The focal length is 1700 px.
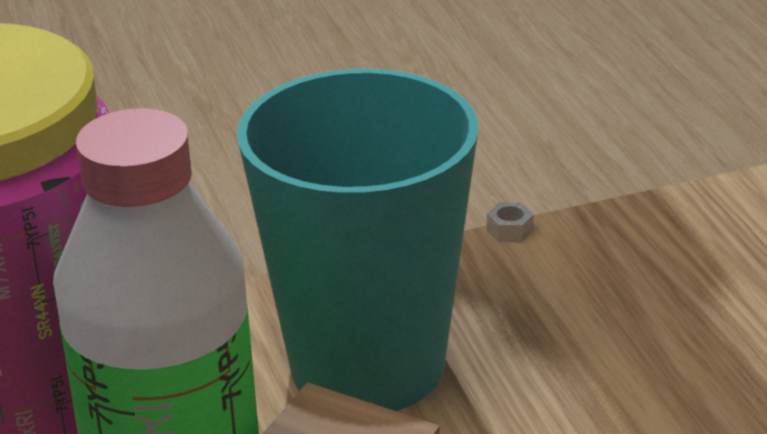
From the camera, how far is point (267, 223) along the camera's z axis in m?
0.55

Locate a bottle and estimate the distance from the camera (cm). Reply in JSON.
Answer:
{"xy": [152, 290], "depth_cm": 46.1}

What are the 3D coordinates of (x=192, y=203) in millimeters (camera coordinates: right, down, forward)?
(-53, -4, 468)

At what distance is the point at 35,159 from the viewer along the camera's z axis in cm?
50.1

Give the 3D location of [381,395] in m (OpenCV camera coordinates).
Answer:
(-0.001, 0.061, 0.578)

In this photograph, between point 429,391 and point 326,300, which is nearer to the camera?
point 326,300

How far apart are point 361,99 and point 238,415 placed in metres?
0.14

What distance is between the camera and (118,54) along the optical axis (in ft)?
7.32

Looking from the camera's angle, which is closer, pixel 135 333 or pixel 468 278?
pixel 135 333

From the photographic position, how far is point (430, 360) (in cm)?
58.1

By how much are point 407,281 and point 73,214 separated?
109 mm

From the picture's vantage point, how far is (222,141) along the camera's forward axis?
2.04m

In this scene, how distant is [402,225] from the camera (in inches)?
20.92

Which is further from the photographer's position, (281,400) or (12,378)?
(281,400)

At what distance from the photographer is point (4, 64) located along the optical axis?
0.53 meters

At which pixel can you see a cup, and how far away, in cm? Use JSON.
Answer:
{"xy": [365, 242], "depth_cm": 53.3}

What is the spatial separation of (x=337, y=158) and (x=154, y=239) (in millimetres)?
146

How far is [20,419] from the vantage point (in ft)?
1.77

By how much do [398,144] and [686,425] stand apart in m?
0.14
